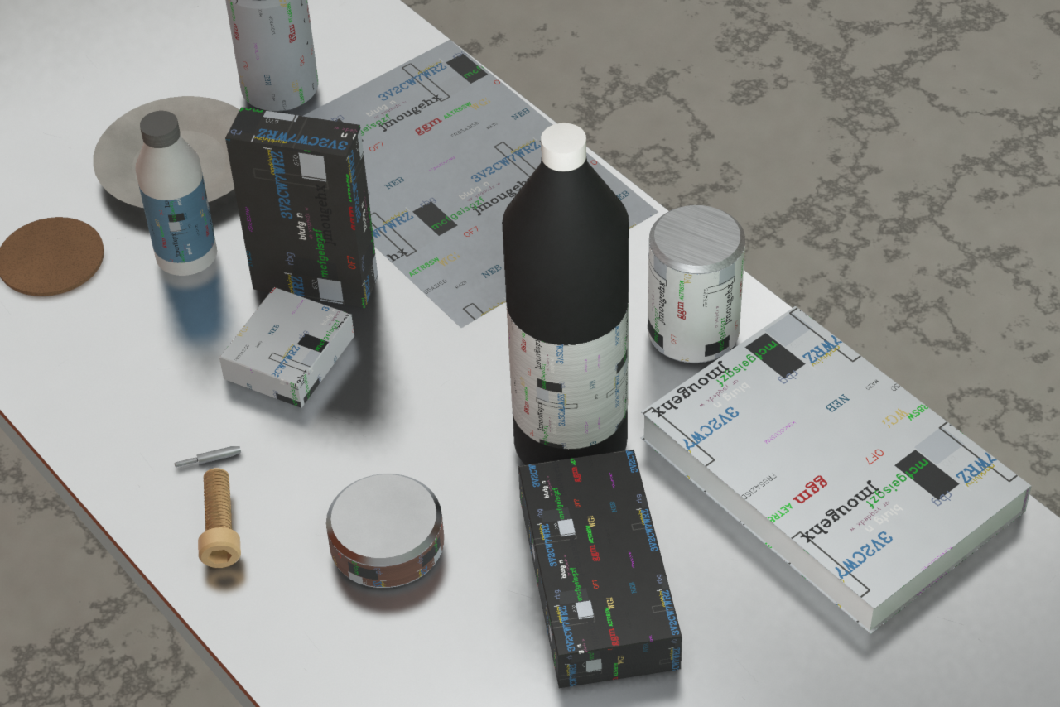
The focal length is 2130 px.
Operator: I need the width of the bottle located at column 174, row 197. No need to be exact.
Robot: 5 centimeters
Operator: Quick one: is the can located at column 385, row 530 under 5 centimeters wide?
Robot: No
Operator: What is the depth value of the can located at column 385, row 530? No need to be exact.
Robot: 154 centimeters
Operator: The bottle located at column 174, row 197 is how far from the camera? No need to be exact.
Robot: 171 centimeters
